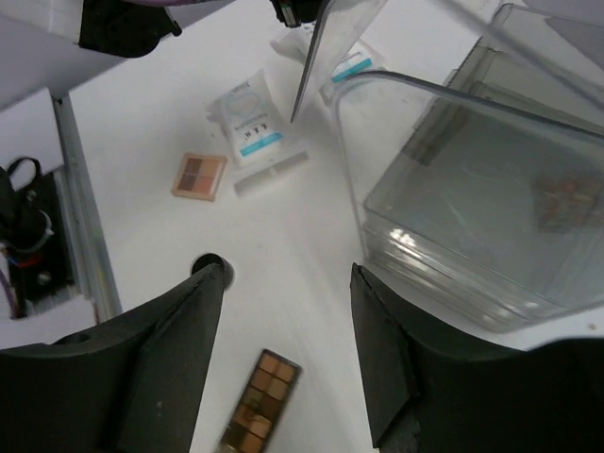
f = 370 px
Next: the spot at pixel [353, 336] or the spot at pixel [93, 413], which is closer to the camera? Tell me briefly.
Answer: It's the spot at pixel [93, 413].
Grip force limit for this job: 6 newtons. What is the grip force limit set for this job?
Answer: The grip force limit is 6 newtons.
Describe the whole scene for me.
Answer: A gripper with two dark fingers points at a white table holding a long brown palette, a small square orange-brown item, a small round black object and clear packets with blue and white markings. A large clear plastic container sits on the right. Another dark device reaches in at the top, and some dark equipment is at the left edge.
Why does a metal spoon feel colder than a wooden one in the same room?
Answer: Metal conducts heat away from your hand faster than wood does.
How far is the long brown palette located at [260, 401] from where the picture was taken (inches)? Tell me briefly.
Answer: About 16.2 inches.
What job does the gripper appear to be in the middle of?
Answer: Sorting or packing small items
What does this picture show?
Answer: A wrist-camera view of a white table with small palettes, clear packets and a clear plastic container, with dark gripper fingers in the foreground.
